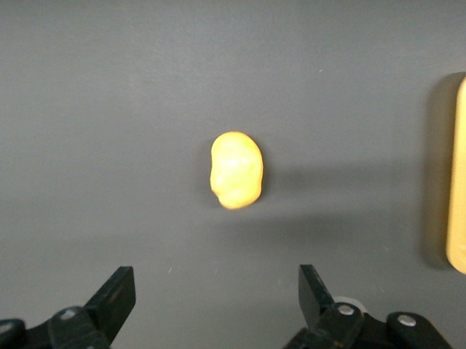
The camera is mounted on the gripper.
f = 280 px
How far ahead of the fingertips is the potato at <237, 169>, measured along the gripper's pointing direction? [millimeters] Format: JSON
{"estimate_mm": 172}
With respect to the gripper, is the potato at <237, 169> located on the left or on the right? Format: JSON
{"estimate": "right"}
Does the hand have to go higher or lower in its camera image to point at the potato at <237, 169>? Format: JSON
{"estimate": "up"}
